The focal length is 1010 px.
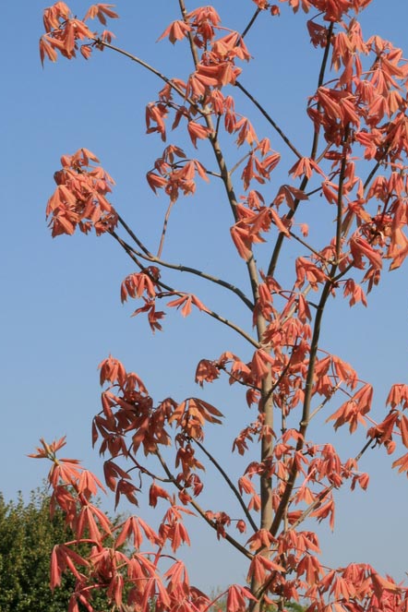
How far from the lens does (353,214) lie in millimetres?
3158

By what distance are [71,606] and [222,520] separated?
886 millimetres

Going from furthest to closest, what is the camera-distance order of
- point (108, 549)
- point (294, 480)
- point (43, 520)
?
point (43, 520) > point (294, 480) > point (108, 549)

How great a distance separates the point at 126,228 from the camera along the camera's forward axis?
3610mm

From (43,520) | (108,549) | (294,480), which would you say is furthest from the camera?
(43,520)

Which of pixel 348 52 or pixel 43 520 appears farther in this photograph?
pixel 43 520

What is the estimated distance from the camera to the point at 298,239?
3.30m

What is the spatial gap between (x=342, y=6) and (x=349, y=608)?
2.01 m

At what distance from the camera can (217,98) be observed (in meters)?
3.66

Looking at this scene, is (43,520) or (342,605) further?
(43,520)

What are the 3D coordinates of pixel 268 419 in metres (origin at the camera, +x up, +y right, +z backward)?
(-0.41, 0.23, -3.64)

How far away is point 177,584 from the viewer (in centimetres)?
278

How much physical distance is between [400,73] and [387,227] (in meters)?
0.49

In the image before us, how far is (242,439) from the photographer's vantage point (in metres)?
4.04

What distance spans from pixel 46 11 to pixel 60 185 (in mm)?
753

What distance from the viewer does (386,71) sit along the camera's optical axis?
318 centimetres

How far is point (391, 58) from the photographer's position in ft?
10.5

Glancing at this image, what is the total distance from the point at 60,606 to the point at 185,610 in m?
6.91

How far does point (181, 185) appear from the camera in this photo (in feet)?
12.3

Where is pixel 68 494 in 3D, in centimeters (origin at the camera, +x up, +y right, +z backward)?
(-52, -37, -278)

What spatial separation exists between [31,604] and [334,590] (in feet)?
21.5

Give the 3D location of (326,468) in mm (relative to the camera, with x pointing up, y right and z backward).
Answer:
(-588, 443, -3657)
